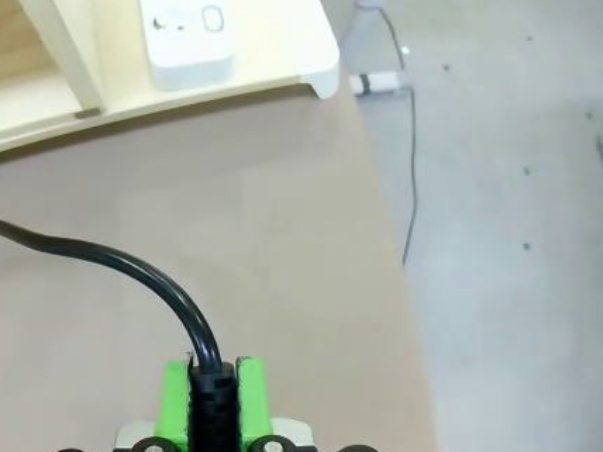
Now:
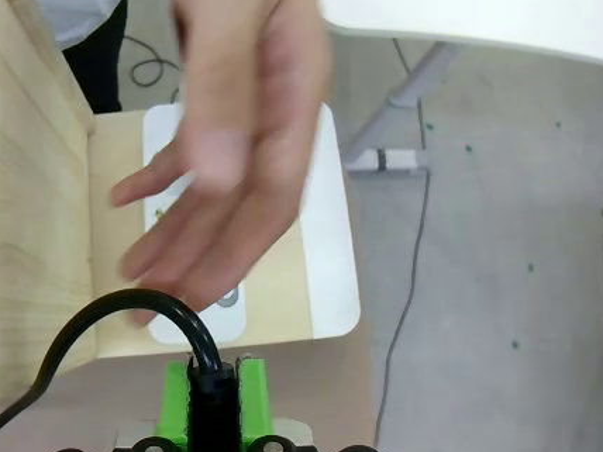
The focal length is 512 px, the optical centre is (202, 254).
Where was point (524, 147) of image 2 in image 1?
[500, 61]
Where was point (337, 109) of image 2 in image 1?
hidden
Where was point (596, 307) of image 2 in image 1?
[598, 203]
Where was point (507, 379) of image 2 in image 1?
[525, 280]
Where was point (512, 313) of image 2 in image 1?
[517, 215]
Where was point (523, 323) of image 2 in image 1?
[530, 223]
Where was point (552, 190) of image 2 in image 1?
[535, 98]
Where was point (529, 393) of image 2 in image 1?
[549, 293]
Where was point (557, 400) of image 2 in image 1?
[578, 298]
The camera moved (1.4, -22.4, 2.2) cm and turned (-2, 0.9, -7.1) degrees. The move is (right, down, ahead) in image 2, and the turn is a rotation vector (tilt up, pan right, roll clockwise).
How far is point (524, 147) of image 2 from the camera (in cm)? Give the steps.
Same point in image 1: (500, 61)
Lens distortion: too large to triangulate
Depth: about 139.0 cm
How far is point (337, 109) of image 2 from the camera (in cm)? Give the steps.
Same point in image 1: hidden, so can't triangulate
Depth: about 141.1 cm
